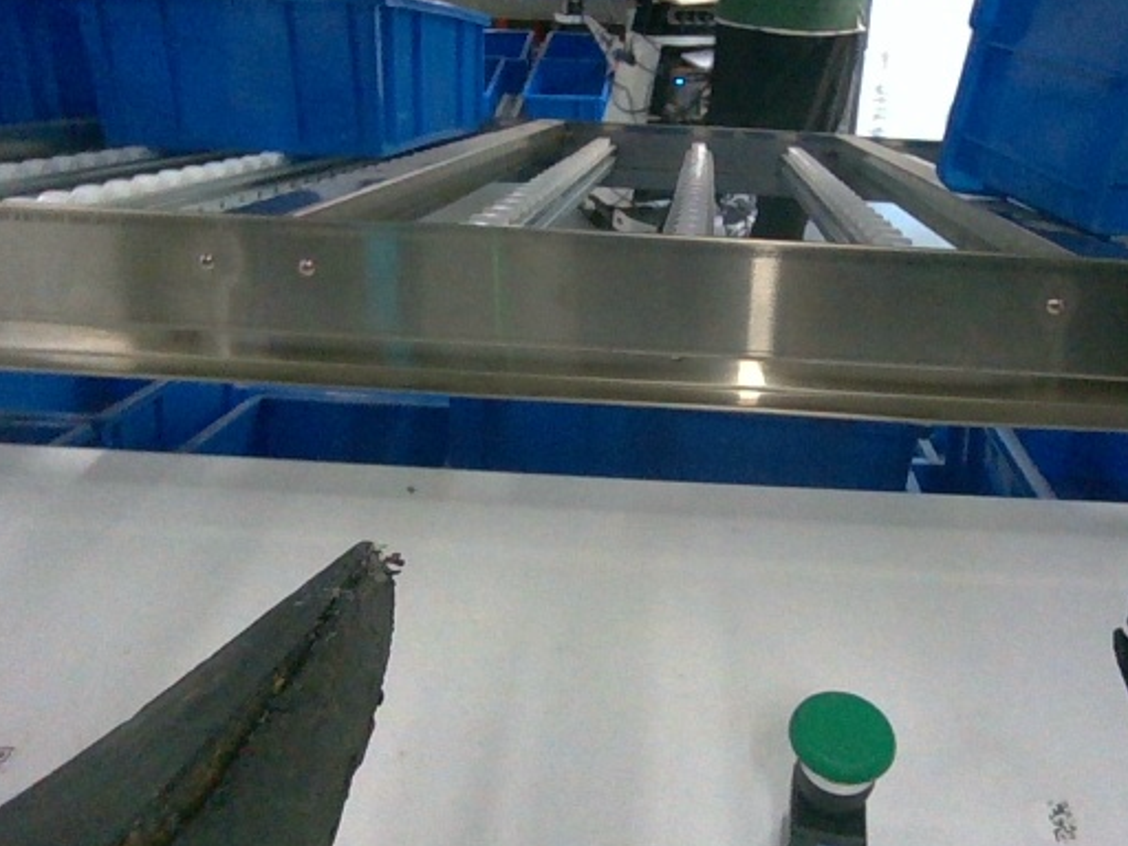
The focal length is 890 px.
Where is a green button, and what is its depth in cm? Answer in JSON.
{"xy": [840, 732], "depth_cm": 31.4}
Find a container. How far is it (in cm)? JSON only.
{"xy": [203, 67], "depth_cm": 93.0}
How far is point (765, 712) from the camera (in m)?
0.414
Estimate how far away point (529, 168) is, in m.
1.116
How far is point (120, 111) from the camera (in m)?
0.953
